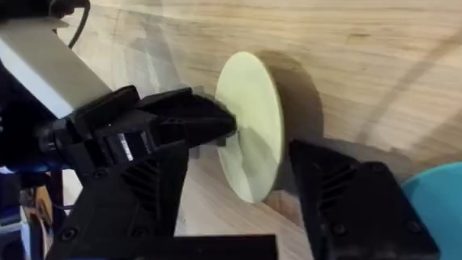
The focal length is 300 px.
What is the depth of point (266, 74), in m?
0.193
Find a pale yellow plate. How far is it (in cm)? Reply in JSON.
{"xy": [251, 152], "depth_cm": 22.3}
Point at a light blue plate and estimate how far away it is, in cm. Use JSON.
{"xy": [447, 192], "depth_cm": 15.3}
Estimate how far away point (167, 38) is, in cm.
32.8
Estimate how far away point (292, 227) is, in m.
0.235
